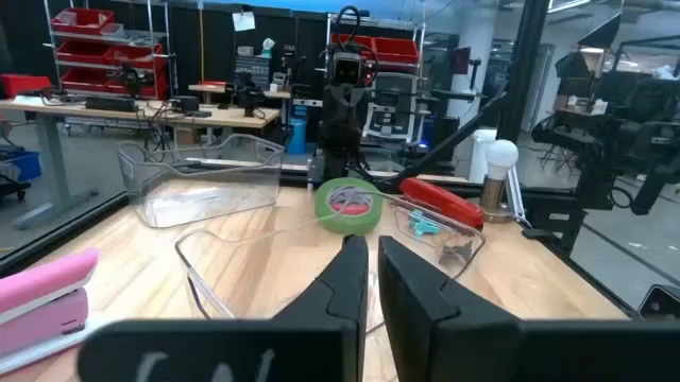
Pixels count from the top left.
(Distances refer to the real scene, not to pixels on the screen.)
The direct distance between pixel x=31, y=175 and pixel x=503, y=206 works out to 3416 millimetres.
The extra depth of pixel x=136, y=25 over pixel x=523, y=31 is 3462 millimetres.
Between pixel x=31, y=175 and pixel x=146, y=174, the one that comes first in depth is pixel x=146, y=174.
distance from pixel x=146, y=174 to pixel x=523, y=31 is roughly 733 millimetres
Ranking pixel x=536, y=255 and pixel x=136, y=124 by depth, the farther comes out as pixel x=136, y=124.
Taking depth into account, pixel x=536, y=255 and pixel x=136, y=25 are 5035 millimetres apart.
